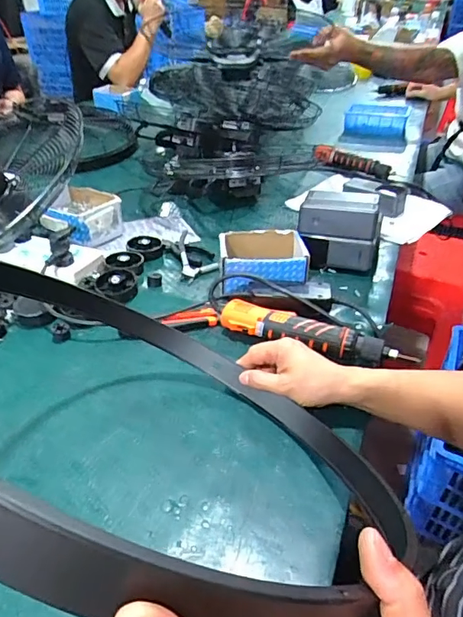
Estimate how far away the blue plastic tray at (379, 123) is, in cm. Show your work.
Endpoints: (343, 120), (406, 125)
Physical span ≈ 19.2 cm
Apparent span = √((406 - 343)² + (125 - 120)²) = 63 px
Focal length ≈ 470 px
Distance from the camera = focal length · physical span / apparent span = 470 · 19.2 / 63 = 143.2 cm
